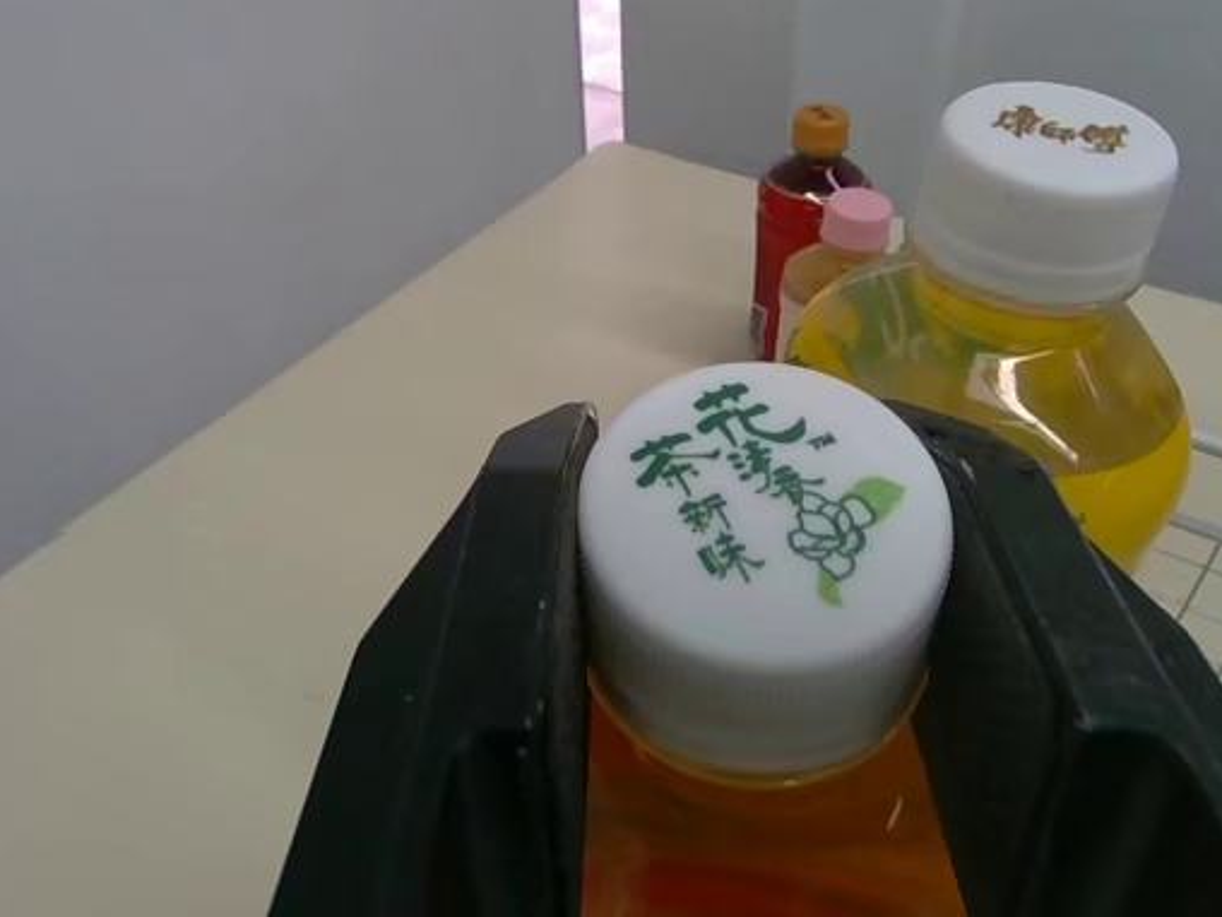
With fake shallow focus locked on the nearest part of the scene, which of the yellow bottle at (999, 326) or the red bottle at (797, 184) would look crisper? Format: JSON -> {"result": "the yellow bottle"}
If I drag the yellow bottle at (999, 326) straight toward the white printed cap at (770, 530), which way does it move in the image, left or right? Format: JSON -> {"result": "left"}
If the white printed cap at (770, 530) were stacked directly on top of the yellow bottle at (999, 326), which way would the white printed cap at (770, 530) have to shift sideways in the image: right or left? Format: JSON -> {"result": "right"}
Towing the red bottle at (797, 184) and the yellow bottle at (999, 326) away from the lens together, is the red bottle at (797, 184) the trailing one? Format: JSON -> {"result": "no"}
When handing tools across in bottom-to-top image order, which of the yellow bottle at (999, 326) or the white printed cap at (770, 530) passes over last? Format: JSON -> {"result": "the yellow bottle"}
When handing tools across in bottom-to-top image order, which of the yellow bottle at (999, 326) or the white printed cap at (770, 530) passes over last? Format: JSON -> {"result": "the yellow bottle"}
